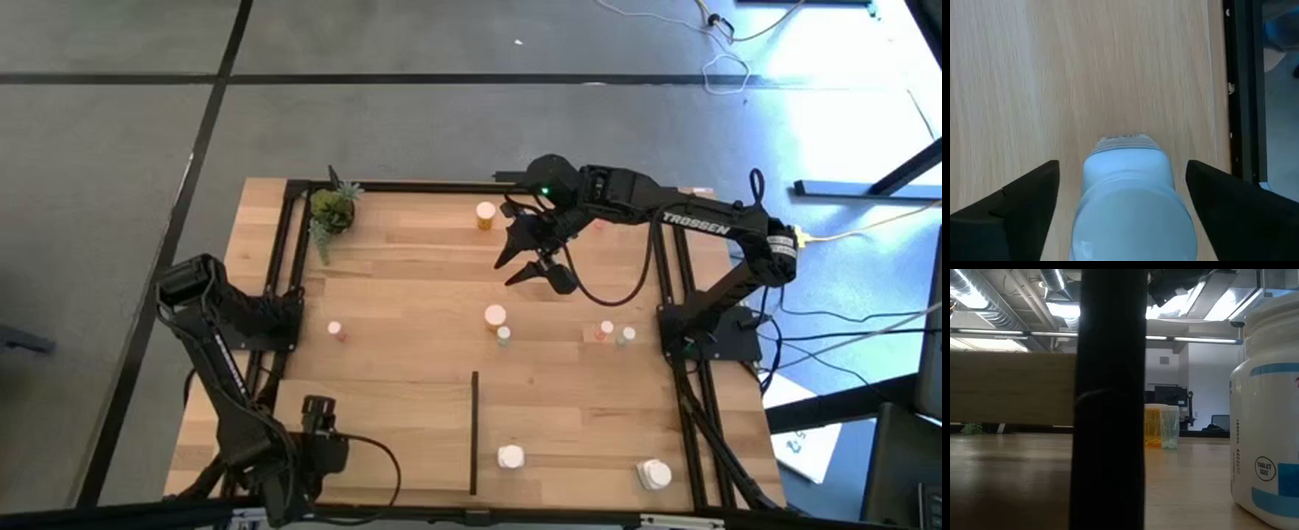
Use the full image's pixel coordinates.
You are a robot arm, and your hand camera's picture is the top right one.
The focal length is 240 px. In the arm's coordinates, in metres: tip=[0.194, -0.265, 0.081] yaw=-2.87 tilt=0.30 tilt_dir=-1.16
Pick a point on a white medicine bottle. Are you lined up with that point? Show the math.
White medicine bottle: at (1127, 203)
Where the gripper would land: (1122, 173)
Error right in the image ≈ 0.001 m
Error up in the image ≈ -0.001 m
Image right, in the arm's axes = (cos(yaw), sin(yaw)) = (cos(-2.87), sin(-2.87)) = (-0.963, -0.268)
Image up, in the arm's axes = (-sin(yaw), cos(yaw)) = (0.268, -0.963)
Move = error right · image right + error up · image up = 0.001 · (-0.963, -0.268) + (-0.001) · (0.268, -0.963) = (-0.001, 0.001) m
Goal = tip + move = (0.194, -0.265) + (-0.001, 0.001) = (0.193, -0.264) m
Length of the move = √((-0.001)² + 0.001²) = 0.001 m
Lined up (within 0.02 m)? 0.001 < 0.02, so yes
